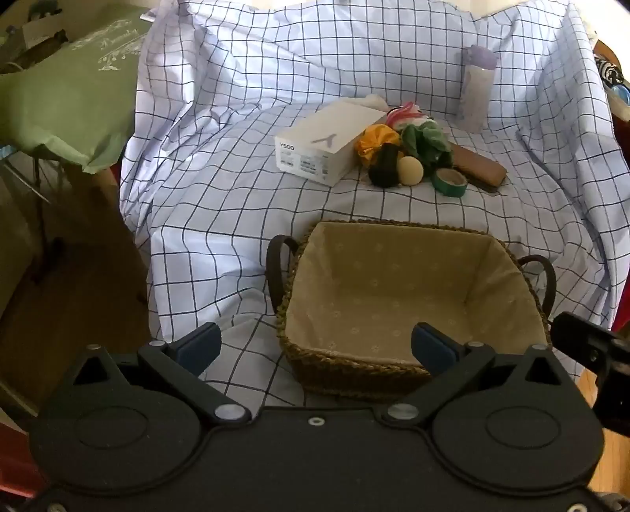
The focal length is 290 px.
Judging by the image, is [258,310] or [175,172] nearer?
[258,310]

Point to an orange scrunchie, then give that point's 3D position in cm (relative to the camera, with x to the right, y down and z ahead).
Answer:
[375, 143], at (7.6, -14.9, 36.1)

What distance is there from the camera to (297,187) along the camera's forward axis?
0.36 metres

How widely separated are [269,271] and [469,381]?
185 mm

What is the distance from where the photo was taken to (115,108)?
30.7 centimetres

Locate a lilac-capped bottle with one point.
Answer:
[478, 86]

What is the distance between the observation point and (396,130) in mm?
440

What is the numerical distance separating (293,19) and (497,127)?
489 millimetres

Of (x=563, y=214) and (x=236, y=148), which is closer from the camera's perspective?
(x=563, y=214)

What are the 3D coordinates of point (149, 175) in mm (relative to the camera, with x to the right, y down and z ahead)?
(-272, -131, 406)

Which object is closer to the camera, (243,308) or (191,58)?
(243,308)

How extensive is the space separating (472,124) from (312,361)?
0.55 metres

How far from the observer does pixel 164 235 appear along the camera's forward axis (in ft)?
1.12

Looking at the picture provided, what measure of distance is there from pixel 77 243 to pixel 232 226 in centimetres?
141.3

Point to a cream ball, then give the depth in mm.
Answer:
(410, 169), 346 mm

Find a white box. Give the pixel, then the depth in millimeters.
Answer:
[326, 143], 348 millimeters

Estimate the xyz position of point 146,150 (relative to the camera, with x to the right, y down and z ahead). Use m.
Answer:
(-0.278, -0.172, 0.397)

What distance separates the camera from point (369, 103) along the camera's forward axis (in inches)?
18.37

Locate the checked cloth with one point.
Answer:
(221, 157)

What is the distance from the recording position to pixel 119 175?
0.39 meters

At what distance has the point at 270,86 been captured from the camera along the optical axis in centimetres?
55.2

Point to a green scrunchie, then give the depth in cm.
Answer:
[423, 140], 35.1 cm

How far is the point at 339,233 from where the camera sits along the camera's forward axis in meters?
0.33
